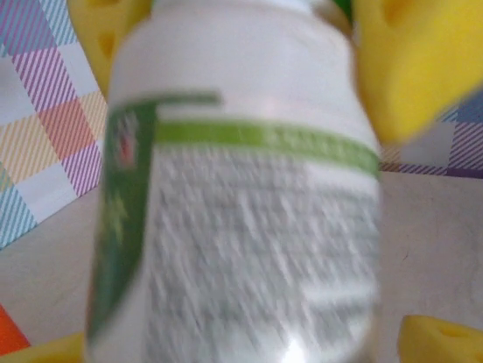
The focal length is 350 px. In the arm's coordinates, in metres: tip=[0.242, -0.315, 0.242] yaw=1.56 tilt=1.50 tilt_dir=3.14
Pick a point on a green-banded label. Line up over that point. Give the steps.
Green-banded label: pixel (254, 221)
Going straight down, the gripper lands: below the image
Gap right in the image ≈ 0.001 m
Gap up in the image ≈ -0.025 m (measured in the arm's xy plane; from this camera angle, the point appears above the landing spot)
Image right, in the arm's axes = (cos(yaw), sin(yaw)) = (cos(1.56), sin(1.56)) = (0.011, 1.000)
Image up, in the arm's axes = (-sin(yaw), cos(yaw)) = (-1.000, 0.011)
Move = gap right × image right + gap up × image up = 0.001 × (0.011, 1.000) + (-0.025) × (-1.000, 0.011) = (0.025, 0.001) m
Target = tip + move = (0.242, -0.315) + (0.025, 0.001) = (0.267, -0.314) m
Distance to move = √(0.025² + 0.001²) = 0.025 m
Lined up to begin with (within 0.02 m)? 0.025 ≥ 0.02, so no
